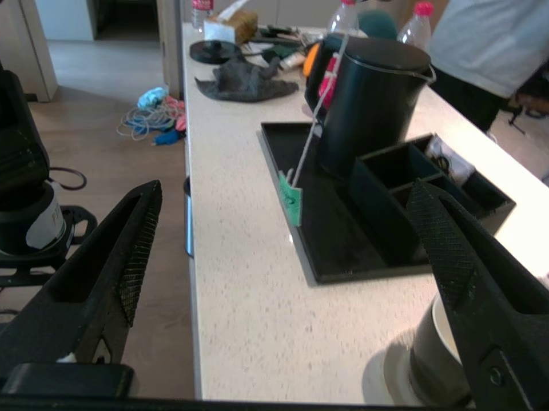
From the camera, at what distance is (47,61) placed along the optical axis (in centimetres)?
240.0

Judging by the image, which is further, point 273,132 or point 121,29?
point 121,29

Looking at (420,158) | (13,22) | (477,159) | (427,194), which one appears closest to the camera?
(427,194)

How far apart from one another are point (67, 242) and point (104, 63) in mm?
3043

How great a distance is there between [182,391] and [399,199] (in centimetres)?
97.7

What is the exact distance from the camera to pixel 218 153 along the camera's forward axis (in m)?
0.63

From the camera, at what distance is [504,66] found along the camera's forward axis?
1.08 m

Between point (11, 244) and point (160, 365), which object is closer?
point (11, 244)

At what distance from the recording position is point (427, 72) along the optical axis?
1.656ft

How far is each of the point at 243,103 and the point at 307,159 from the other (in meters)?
0.23

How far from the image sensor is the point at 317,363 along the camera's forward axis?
36.3 cm

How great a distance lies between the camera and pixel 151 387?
113.2 cm

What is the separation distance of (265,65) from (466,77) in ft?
2.08

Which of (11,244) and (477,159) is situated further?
(477,159)

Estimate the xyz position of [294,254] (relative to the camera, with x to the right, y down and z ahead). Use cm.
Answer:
(2.5, 6.2, 47.1)

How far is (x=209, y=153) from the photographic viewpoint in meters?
0.62

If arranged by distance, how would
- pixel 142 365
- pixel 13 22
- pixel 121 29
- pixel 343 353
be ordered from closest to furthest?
pixel 343 353
pixel 142 365
pixel 13 22
pixel 121 29

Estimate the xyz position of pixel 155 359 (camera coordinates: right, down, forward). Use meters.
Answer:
(-0.394, 0.511, 1.202)

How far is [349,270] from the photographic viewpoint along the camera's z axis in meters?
0.45

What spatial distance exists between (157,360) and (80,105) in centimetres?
197.8

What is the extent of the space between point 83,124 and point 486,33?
2.18 metres

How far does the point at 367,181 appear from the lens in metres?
0.52

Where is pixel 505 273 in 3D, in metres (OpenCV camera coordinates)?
(0.053, 0.016, 0.086)
